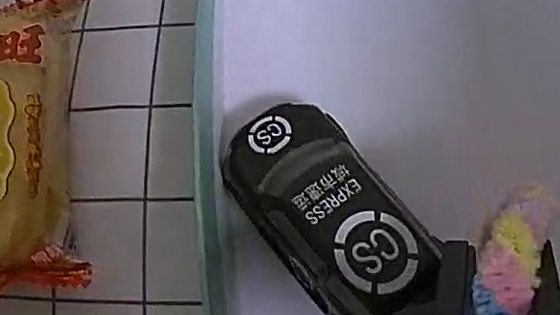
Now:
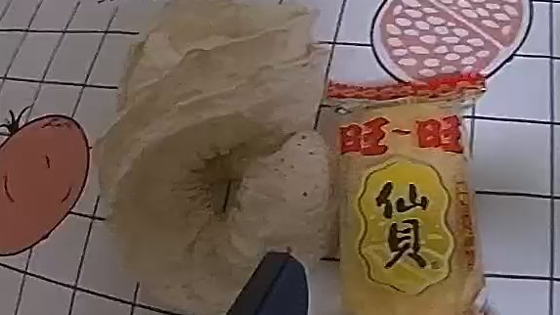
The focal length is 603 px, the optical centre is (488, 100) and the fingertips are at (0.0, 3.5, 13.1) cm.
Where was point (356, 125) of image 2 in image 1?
out of view
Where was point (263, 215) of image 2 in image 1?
out of view
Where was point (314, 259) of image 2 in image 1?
out of view
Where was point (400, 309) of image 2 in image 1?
out of view
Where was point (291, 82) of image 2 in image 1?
out of view
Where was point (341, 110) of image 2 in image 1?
out of view
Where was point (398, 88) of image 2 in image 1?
[8, 9]
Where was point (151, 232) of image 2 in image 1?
out of view
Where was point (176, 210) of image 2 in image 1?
out of view
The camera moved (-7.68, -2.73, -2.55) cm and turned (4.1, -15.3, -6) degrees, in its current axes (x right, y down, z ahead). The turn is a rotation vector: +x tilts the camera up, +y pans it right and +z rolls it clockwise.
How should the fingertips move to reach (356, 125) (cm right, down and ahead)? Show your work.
Match in image 1: out of view, so can't triangulate
Estimated depth ≈ 18.8 cm
Right of the camera = (x − centre x) × depth / focal length = (356 − 488) × 18.8 / 603 = -4.1 cm
Down from the camera = (y − centre y) × depth / focal length = (125 − 100) × 18.8 / 603 = 0.8 cm
From the fingertips = (right, down, depth) − fingertips = (-4.1, 0.8, 18.8) − (0.0, 3.5, 13.1) = (-4.1, -2.7, 5.7) cm
Between the fingers? no
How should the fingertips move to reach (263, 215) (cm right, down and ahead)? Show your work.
Match in image 1: out of view, so can't triangulate
Estimated depth ≈ 17.4 cm
Right of the camera ≈ -6.9 cm
Down from the camera ≈ 3.5 cm
From the fingertips = (right, down, depth) − fingertips = (-6.9, 3.5, 17.4) − (0.0, 3.5, 13.1) = (-6.9, 0.0, 4.3) cm
Between the fingers? no
